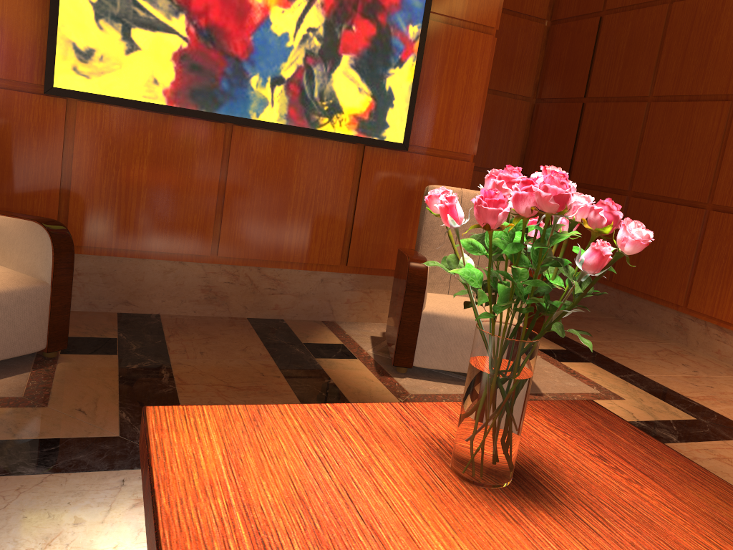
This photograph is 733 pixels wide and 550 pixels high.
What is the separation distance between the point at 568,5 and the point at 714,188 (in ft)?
8.79

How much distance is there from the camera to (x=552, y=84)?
6.51 m

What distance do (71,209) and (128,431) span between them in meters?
1.54

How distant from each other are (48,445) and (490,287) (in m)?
1.67

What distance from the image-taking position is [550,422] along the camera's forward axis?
1.52 m

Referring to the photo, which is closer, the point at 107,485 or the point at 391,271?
the point at 107,485

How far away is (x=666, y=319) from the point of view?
16.5 feet

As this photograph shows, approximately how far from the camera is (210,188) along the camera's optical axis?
11.7 feet

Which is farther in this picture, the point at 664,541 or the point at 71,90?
the point at 71,90

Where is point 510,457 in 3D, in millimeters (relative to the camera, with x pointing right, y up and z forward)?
(263, -381, 1163)

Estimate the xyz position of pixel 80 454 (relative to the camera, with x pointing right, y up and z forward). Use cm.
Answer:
(-93, -66, 206)

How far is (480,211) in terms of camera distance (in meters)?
1.00

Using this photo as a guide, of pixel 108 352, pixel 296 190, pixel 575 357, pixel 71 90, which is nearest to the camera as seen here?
pixel 108 352

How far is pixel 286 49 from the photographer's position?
3.49 metres

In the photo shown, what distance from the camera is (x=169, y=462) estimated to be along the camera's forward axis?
1.09 m

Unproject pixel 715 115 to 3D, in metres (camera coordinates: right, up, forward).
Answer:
(2.60, 1.00, 4.72)

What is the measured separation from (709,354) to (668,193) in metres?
1.28

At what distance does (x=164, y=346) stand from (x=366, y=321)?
1413 millimetres

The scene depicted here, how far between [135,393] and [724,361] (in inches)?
159

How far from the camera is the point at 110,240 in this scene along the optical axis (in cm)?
342

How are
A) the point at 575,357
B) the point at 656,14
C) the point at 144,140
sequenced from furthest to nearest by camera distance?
the point at 656,14, the point at 575,357, the point at 144,140

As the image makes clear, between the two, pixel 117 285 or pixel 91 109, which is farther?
pixel 117 285

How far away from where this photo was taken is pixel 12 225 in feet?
9.01
